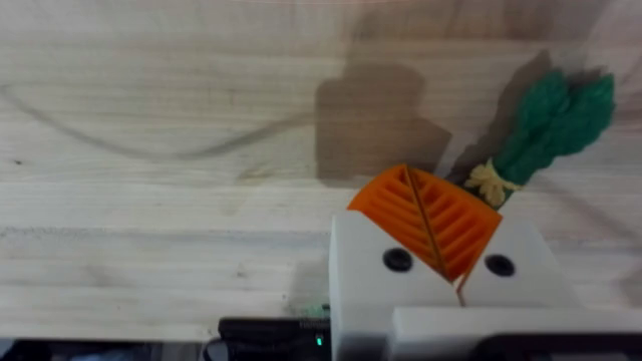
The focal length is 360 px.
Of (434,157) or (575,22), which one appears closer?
(575,22)

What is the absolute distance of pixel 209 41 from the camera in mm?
136

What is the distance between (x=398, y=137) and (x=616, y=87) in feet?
0.283

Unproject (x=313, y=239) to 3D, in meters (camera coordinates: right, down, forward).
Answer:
(-0.003, 0.034, 0.225)

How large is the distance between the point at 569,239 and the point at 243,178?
19.7cm

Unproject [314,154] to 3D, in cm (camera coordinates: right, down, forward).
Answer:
(-0.2, -1.4, 17.5)

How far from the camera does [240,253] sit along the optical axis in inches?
9.39

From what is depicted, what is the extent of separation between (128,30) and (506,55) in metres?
0.140

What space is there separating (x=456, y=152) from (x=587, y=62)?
59mm

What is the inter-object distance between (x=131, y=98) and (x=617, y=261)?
29.3 centimetres

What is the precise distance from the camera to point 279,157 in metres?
0.178

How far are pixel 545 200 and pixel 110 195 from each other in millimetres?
236

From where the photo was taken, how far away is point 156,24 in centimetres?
13.2

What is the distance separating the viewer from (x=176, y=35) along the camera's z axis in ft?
0.443

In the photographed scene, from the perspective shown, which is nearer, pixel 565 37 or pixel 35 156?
pixel 565 37

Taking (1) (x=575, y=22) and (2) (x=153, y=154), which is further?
(2) (x=153, y=154)

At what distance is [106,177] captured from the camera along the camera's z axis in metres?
0.192

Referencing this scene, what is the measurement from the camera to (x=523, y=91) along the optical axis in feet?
0.482

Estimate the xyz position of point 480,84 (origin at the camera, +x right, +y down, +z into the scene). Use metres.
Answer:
(0.065, -0.040, 0.146)

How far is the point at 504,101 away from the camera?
15.1 cm

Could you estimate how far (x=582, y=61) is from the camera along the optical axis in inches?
5.60
